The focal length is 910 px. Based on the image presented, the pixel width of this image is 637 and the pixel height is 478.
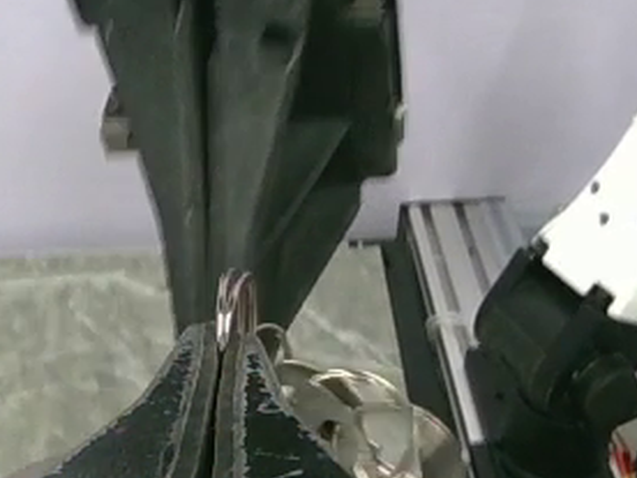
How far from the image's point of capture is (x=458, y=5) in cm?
70.5

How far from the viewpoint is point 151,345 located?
65.7 centimetres

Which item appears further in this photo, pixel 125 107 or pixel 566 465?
pixel 566 465

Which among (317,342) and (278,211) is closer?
(278,211)

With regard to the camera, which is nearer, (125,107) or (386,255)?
(125,107)

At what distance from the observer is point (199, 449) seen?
0.310ft

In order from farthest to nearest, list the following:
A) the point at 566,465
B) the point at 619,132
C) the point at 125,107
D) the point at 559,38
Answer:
the point at 619,132
the point at 559,38
the point at 566,465
the point at 125,107

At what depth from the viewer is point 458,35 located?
719 mm

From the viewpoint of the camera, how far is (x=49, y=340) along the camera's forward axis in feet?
2.16

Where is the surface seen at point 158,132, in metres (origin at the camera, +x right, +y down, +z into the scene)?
(-0.032, -0.021, 0.177)

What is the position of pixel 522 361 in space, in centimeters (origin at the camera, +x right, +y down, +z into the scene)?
(10.7, 6.5, 48.3)

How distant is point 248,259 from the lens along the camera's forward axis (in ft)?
0.58

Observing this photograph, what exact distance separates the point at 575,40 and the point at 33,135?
447 millimetres

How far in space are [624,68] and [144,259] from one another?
1.383ft

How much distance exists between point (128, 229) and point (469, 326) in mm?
317

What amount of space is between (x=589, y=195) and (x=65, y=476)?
42.5 centimetres

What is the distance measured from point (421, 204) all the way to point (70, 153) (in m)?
0.31

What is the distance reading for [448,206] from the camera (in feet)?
2.64

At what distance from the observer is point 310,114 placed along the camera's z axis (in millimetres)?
207

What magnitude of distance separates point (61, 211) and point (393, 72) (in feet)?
2.05

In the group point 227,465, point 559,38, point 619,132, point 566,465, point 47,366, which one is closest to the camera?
point 227,465

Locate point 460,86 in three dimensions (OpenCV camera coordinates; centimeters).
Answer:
(11.5, -12.4, 74.6)

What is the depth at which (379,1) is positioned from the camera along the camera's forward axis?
20.1cm
